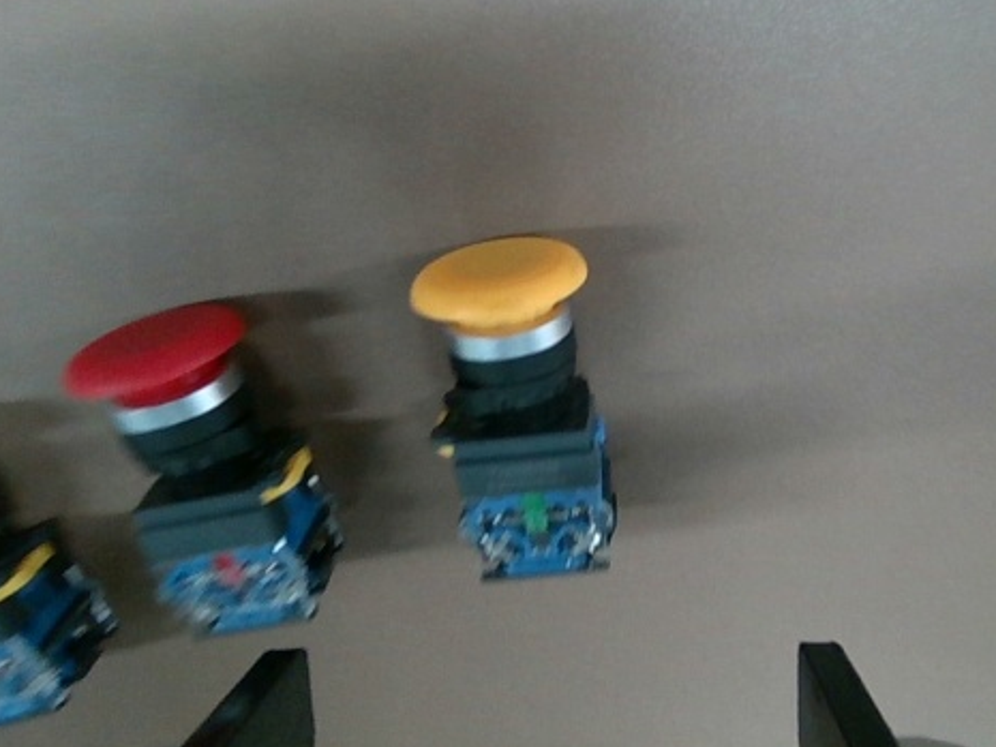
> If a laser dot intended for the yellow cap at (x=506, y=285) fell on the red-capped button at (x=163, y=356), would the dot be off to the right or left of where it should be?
left
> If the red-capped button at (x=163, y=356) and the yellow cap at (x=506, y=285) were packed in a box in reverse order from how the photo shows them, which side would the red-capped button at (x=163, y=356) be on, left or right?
right
